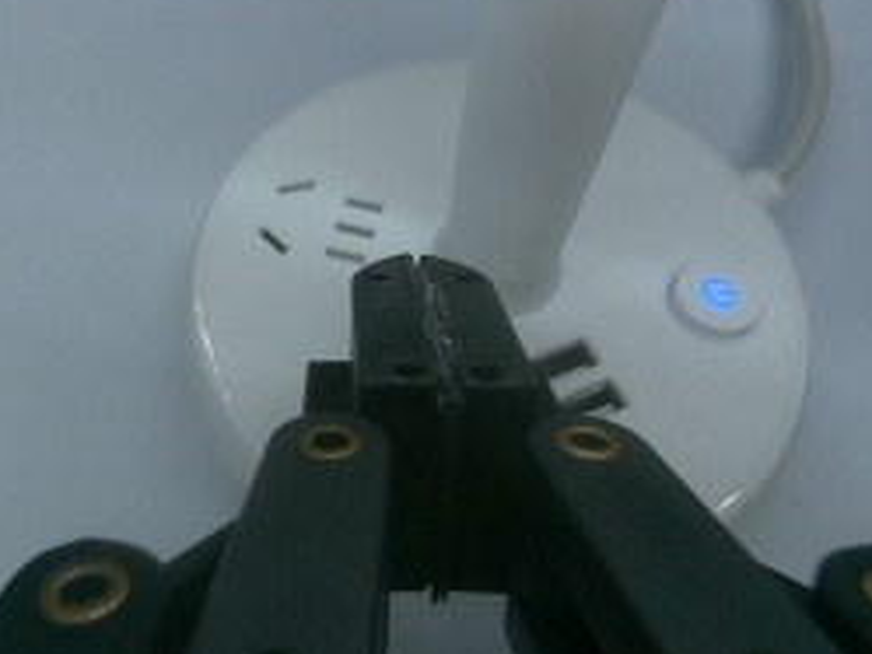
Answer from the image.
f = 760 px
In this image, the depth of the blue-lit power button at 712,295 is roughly 5.5 in.
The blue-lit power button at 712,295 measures 0.6 in across.
